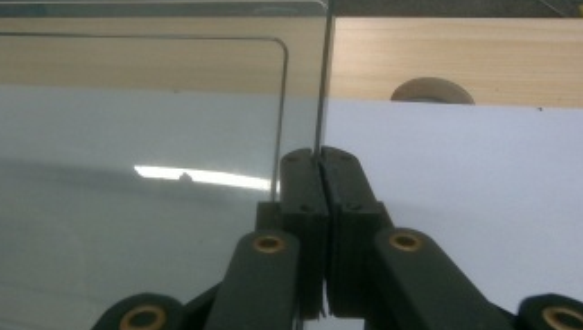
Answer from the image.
> Determine whether the wooden table located at 483,56 is positioned at a distance of less than 10 cm from the camera. Reply YES or NO.
NO
> Measure the lid located at 106,119 to the wooden table located at 483,56, straight line. Answer in centimeters. Number only.
23.8
> Quick one: depth of the lid located at 106,119, in centimeters? Number only.
22.2
